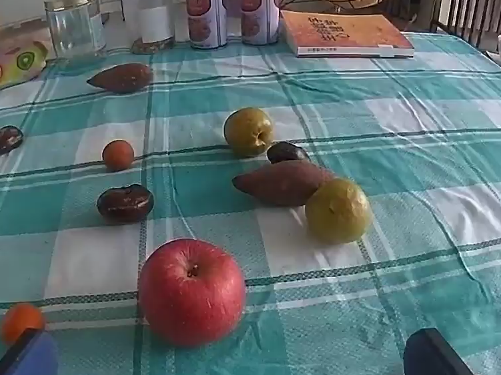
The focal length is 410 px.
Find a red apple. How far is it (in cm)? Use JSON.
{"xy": [190, 288], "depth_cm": 23.4}
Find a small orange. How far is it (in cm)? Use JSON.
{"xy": [23, 315], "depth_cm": 25.4}
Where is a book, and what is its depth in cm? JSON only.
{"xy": [309, 32], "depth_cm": 61.7}
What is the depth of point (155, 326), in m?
0.243
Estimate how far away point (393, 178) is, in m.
0.384
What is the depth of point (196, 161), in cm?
41.1
